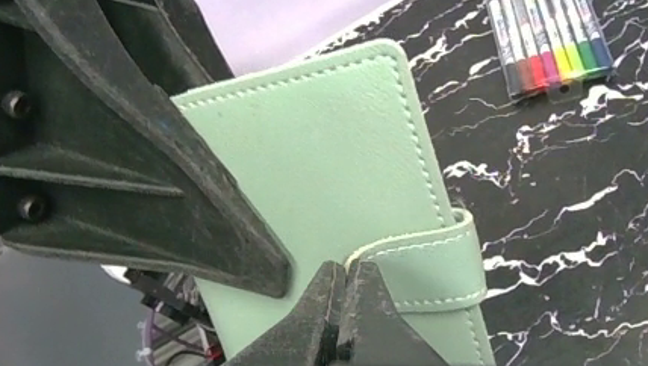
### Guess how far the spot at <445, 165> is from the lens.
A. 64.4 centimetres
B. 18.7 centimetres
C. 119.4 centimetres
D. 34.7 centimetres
A

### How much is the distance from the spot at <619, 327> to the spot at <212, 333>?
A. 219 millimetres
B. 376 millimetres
B

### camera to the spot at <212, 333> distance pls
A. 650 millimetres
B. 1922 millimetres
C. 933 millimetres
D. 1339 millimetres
A

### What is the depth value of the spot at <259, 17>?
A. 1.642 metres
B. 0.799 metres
B

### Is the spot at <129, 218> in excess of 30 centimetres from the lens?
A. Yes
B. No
B

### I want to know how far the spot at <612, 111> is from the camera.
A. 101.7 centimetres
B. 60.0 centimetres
B

